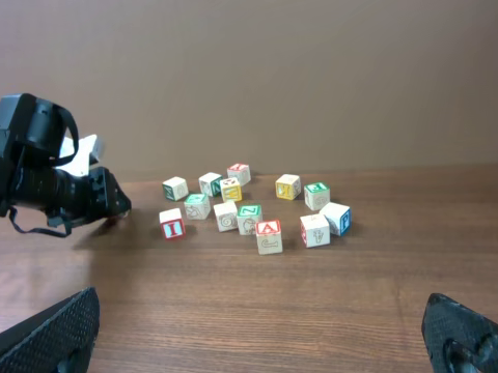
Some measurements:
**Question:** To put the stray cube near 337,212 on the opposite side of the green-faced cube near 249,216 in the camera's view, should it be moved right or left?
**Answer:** Left.

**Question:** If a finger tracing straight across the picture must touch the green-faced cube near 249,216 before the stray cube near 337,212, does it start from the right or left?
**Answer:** Left.

